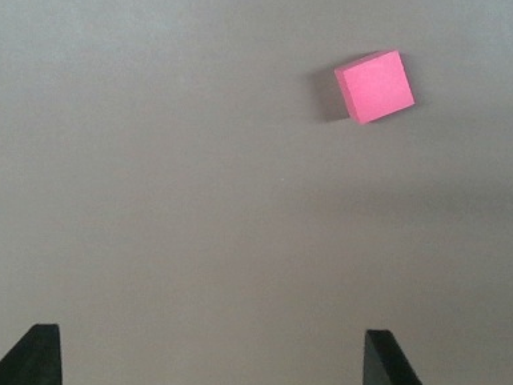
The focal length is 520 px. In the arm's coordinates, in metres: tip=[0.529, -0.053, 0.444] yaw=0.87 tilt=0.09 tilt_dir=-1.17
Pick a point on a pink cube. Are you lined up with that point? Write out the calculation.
Pink cube: pixel (372, 83)
Spot straight below the gripper: (251, 152)
Error right in the picture ~ 0.126 m
Error up in the picture ~ 0.079 m
Picture right, in the arm's axes = (cos(yaw), sin(yaw)) = (cos(0.87), sin(0.87)) = (0.645, 0.764)
Picture up, in the arm's axes = (-sin(yaw), cos(yaw)) = (-0.764, 0.645)
Move = error right * picture right + error up * picture up = 0.126 * (0.645, 0.764) + 0.079 * (-0.764, 0.645) = (0.021, 0.147) m
New position = tip + move = (0.529, -0.053) + (0.021, 0.147) = (0.550, 0.094) m
Length of the move = sqrt(0.021**2 + 0.147**2) = 0.148 m
Lined up (within 0.02 m)? 0.148 >= 0.02, so no
